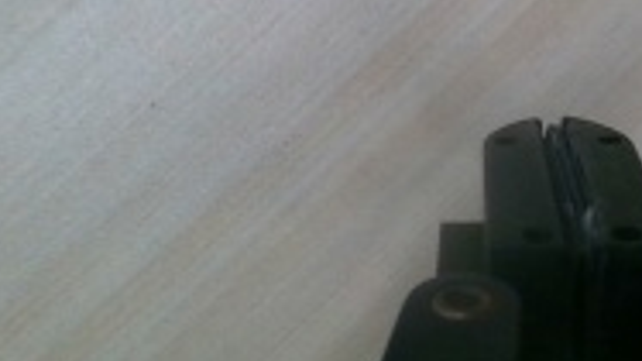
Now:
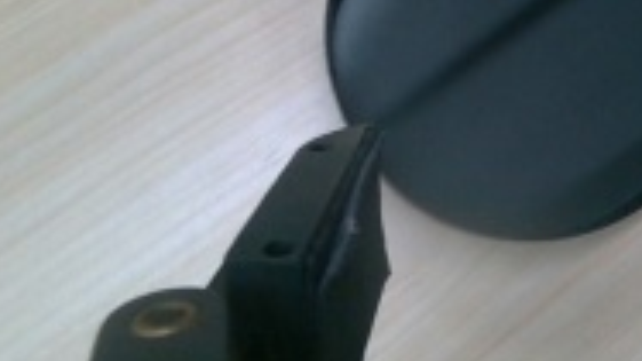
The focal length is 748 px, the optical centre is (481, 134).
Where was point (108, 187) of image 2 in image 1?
out of view
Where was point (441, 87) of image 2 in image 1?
out of view
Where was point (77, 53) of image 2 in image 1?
out of view
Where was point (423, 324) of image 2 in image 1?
out of view
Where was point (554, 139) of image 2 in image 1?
out of view
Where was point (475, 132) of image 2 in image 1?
out of view
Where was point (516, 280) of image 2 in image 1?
out of view
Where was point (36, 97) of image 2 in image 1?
out of view
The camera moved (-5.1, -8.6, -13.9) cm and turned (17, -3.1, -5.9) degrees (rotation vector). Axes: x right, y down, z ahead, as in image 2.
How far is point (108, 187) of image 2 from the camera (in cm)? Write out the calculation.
Match in image 1: out of view, so can't triangulate
Depth by eye ~ 27.7 cm
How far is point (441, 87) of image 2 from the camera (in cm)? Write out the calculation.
Match in image 1: out of view, so can't triangulate
Depth by eye ~ 29.6 cm
